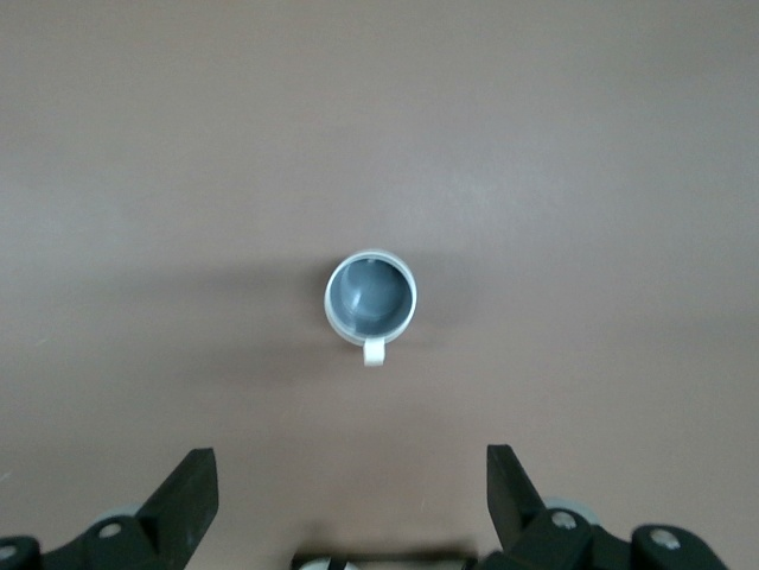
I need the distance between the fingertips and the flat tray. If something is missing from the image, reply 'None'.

None

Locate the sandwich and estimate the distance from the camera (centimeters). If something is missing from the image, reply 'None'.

None

